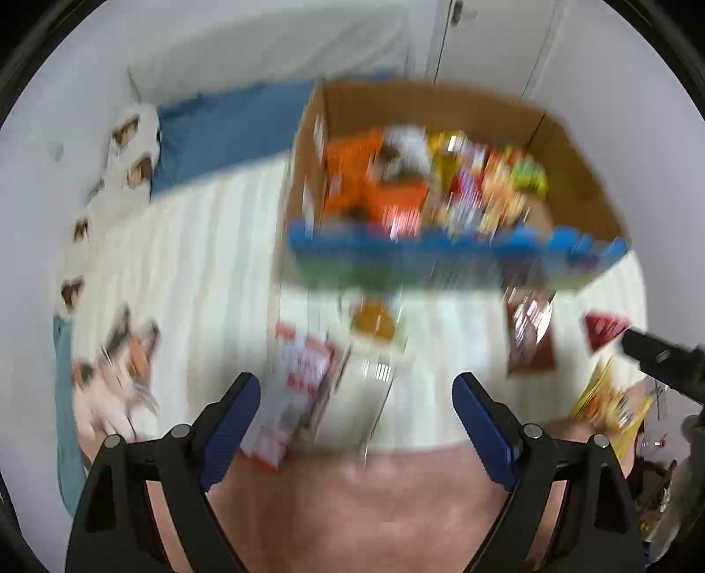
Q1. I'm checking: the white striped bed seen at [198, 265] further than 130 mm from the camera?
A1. yep

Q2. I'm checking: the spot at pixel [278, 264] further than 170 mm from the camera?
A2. yep

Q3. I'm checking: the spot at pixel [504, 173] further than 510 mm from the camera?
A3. nope

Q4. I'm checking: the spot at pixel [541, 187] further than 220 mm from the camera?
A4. yep

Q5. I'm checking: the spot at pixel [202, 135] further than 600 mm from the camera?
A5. yep

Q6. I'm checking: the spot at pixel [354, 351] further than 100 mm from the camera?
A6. yep

